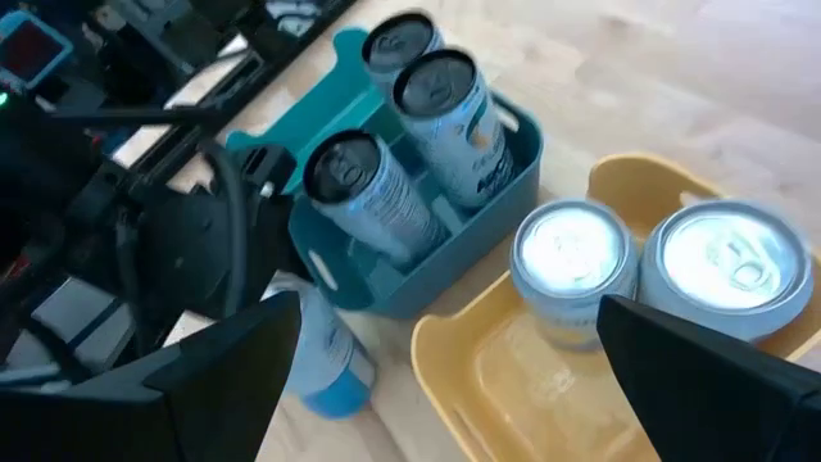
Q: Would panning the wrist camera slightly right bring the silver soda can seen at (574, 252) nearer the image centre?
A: yes
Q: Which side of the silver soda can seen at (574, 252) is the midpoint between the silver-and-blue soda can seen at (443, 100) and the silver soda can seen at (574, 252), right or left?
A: left
